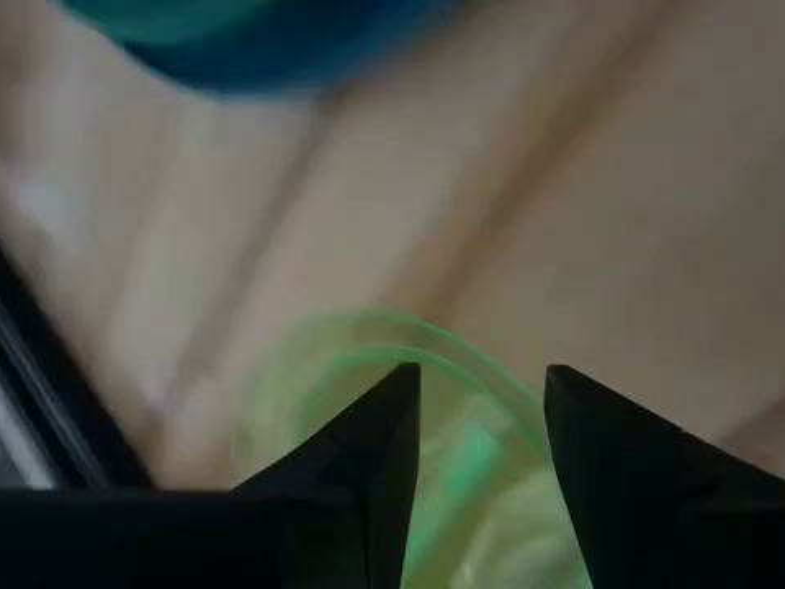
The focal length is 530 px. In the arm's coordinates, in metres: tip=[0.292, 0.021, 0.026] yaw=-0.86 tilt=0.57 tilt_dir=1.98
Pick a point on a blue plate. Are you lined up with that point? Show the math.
Blue plate: at (305, 43)
Going straight down, the gripper lands at: (560, 344)
Error right in the image ≈ -0.070 m
Error up in the image ≈ 0.083 m
Image right, in the arm's axes = (cos(yaw), sin(yaw)) = (cos(-0.86), sin(-0.86)) = (0.652, -0.758)
Image up, in the arm's axes = (-sin(yaw), cos(yaw)) = (0.758, 0.652)
Move = error right × image right + error up × image up = -0.070 × (0.652, -0.758) + 0.083 × (0.758, 0.652) = (0.017, 0.107) m
New position = tip + move = (0.292, 0.021) + (0.017, 0.107) = (0.309, 0.128) m
Length of the move = √(0.017² + 0.107²) = 0.108 m
Lined up (within 0.02 m)? 0.108 ≥ 0.02, so no
